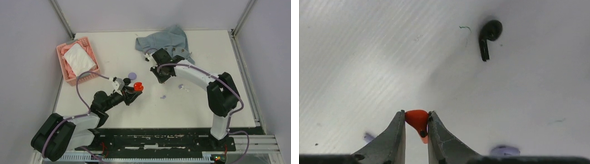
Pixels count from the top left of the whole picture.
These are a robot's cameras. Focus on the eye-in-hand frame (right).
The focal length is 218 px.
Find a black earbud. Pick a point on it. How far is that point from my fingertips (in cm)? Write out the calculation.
Where the fingertips would meet: pixel (417, 116), depth: about 14.9 cm
Black earbud: pixel (488, 35), depth: about 16.2 cm
Forward = object depth - fingertip depth = 16.2 - 14.9 = 1.3 cm
Right of the fingertips: about 5.3 cm
Down from the fingertips: about -5.9 cm
Straight-line distance = sqrt(forward^2 + right^2 + down^2) = sqrt(1.3^2 + 5.3^2 + (-5.9)^2) = 8.0 cm
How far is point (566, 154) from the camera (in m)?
0.234
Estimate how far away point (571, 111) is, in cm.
20.6
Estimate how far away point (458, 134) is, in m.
0.215
